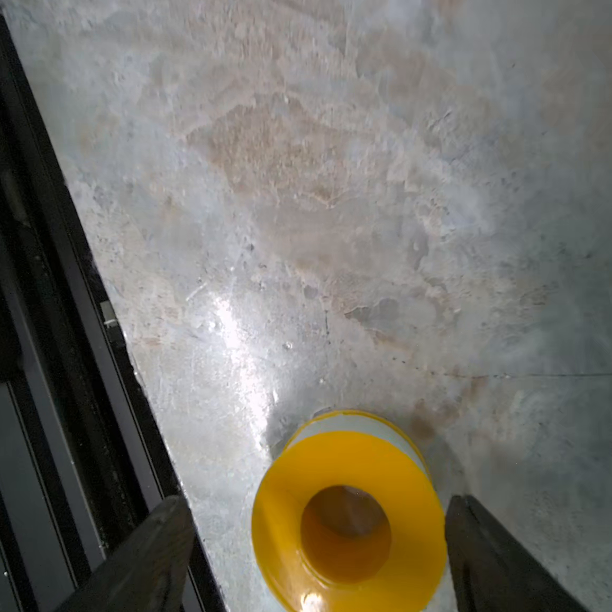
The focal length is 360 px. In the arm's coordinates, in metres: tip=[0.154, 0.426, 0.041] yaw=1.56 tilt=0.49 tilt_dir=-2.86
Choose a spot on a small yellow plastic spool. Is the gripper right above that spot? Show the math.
Small yellow plastic spool: pixel (330, 563)
Spot straight below the gripper: (322, 490)
Error right in the picture ≈ 0.002 m
Error up in the picture ≈ -0.024 m
Picture right, in the arm's axes = (cos(yaw), sin(yaw)) = (cos(1.56), sin(1.56)) = (0.011, 1.000)
Picture up, in the arm's axes = (-sin(yaw), cos(yaw)) = (-1.000, 0.011)
Move = error right × picture right + error up × picture up = 0.002 × (0.011, 1.000) + (-0.024) × (-1.000, 0.011) = (0.024, 0.002) m
Goal = tip + move = (0.154, 0.426) + (0.024, 0.002) = (0.178, 0.428) m
Distance to move = √(0.024² + 0.002²) = 0.024 m
Lined up (within 0.02 m)? 0.024 ≥ 0.02, so no
